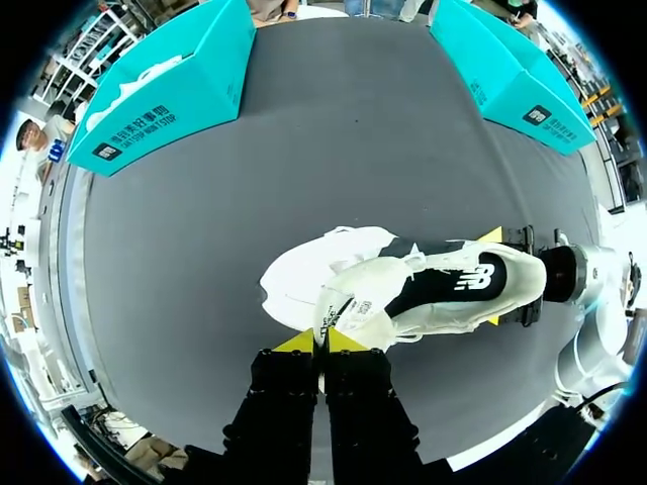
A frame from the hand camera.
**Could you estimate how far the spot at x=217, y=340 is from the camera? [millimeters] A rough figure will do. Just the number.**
246

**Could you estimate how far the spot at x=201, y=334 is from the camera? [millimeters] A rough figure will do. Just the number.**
248

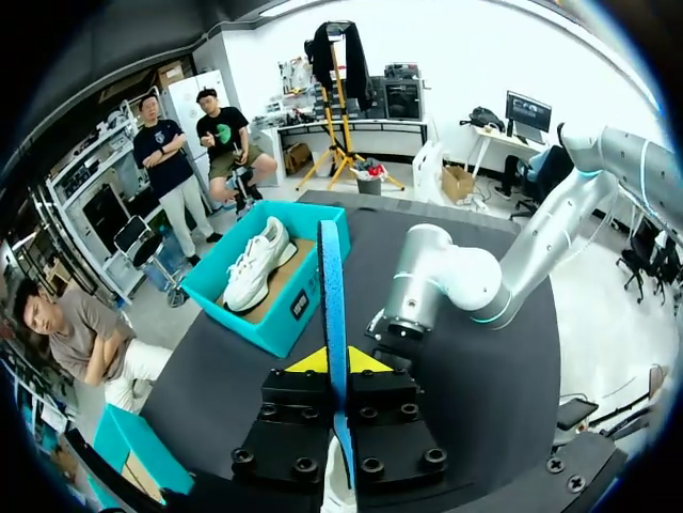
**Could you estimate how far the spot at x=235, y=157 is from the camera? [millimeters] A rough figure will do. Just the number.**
1849

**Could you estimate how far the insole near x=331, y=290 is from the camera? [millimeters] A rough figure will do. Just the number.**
84

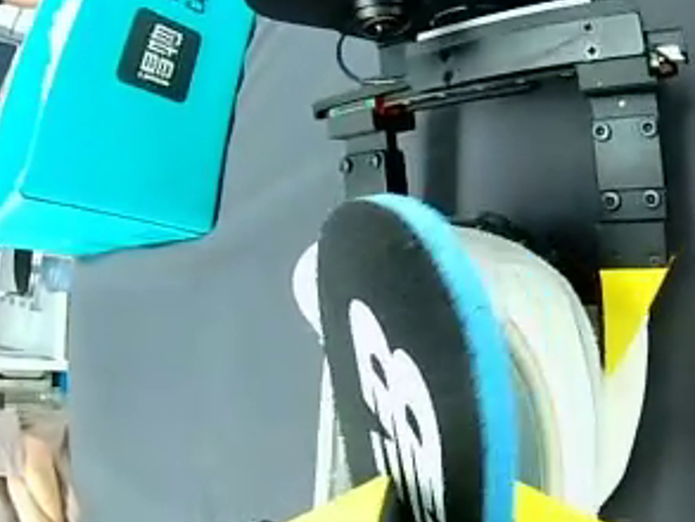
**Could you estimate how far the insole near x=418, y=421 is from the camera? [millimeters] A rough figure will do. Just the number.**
97

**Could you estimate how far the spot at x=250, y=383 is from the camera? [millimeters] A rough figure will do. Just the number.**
295

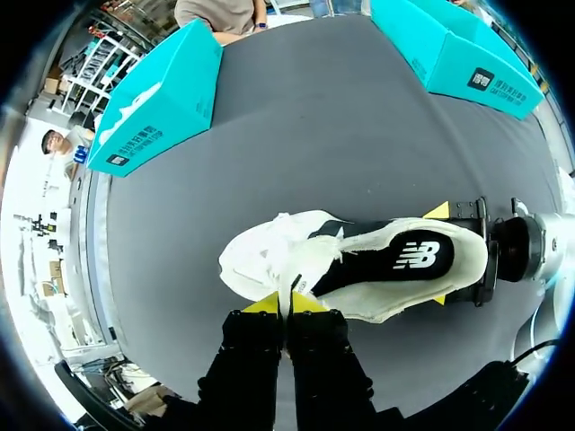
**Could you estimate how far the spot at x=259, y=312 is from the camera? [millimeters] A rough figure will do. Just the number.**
93

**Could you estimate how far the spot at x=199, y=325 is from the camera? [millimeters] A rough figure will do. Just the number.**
282

